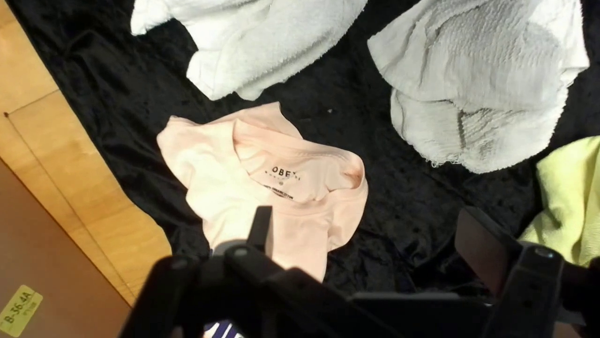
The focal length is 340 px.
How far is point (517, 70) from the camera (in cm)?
26.8
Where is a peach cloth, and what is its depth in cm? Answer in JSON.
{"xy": [242, 160], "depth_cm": 37.4}
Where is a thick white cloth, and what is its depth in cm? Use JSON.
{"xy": [480, 60], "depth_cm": 28.9}
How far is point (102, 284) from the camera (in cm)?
43.4
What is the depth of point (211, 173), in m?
0.372
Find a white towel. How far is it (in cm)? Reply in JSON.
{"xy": [261, 38], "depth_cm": 31.9}
